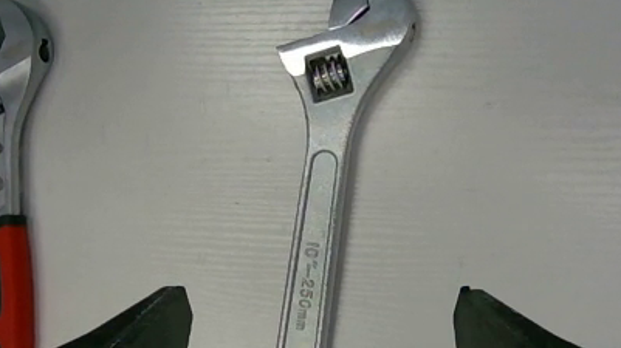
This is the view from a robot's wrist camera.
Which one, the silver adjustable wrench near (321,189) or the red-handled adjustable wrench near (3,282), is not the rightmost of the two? the red-handled adjustable wrench
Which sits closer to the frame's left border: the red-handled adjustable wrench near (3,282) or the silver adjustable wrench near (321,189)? the red-handled adjustable wrench
